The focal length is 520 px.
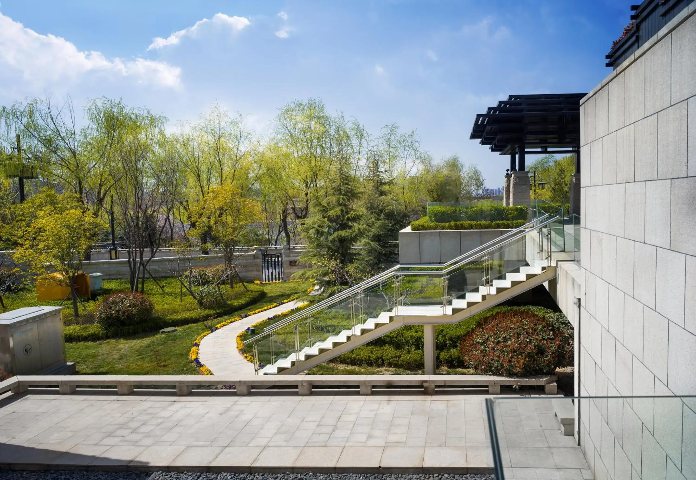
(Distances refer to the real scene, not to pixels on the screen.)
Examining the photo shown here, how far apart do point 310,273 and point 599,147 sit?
13465mm

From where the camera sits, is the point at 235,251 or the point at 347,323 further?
the point at 235,251

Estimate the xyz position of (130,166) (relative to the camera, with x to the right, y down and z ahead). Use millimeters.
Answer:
(-9356, -3185, 22438)

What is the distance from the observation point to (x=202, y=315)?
776 inches

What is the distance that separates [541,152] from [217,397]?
22352 millimetres

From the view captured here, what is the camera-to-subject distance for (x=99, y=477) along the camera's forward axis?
7340mm

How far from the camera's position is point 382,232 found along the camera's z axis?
21500 mm

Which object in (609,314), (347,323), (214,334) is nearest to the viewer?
(609,314)

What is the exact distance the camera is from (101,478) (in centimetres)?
733

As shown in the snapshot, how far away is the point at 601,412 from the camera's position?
15.1 ft

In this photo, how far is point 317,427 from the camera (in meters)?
8.61

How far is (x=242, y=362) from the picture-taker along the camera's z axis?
46.1 ft

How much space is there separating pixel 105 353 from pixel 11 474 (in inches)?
328

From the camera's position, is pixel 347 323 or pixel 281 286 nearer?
pixel 347 323

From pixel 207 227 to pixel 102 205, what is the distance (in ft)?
25.0

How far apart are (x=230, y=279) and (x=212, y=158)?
13.0 meters

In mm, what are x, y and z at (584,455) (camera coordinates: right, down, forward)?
(2431, 2216, 5355)

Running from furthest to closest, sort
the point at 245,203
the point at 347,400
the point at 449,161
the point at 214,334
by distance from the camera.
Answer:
the point at 449,161 → the point at 245,203 → the point at 214,334 → the point at 347,400

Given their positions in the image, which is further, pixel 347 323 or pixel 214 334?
pixel 214 334

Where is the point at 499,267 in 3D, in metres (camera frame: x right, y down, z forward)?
(3.42, 0.62, 11.72)

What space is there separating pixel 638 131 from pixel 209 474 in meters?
6.82

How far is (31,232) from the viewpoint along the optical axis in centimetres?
1975

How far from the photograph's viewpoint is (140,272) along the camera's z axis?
27.2m
